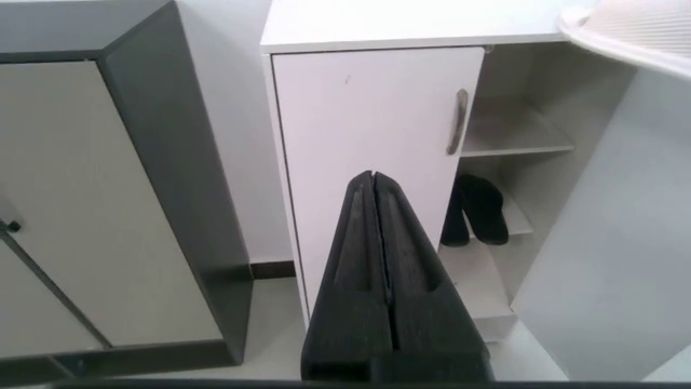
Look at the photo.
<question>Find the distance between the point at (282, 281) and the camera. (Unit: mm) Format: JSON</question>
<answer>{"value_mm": 1110}</answer>
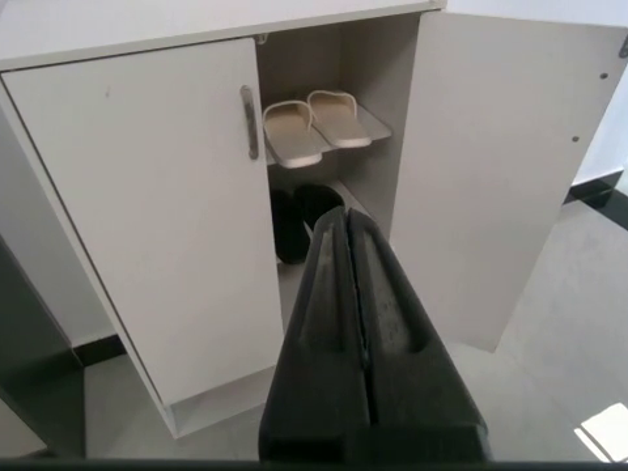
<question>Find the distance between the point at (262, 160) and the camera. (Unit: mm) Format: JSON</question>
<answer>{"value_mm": 566}</answer>
